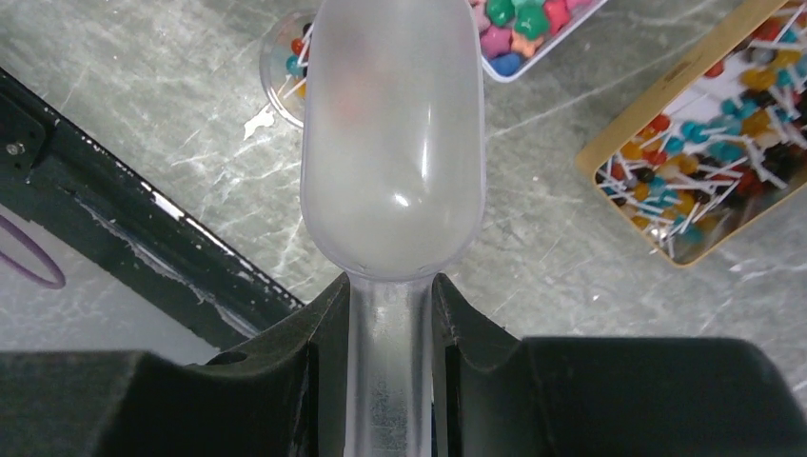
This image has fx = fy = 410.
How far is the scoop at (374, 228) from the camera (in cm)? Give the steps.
Actual span ≈ 5.4 cm
Edge pixels: (307, 228), (479, 228)
Span in the image = 479 - 307 = 172 px
Distance = focal length · actual span / span in the image = 410 · 5.4 / 172 = 12.9 cm
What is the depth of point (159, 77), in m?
0.353
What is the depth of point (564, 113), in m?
0.332
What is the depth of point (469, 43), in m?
0.134
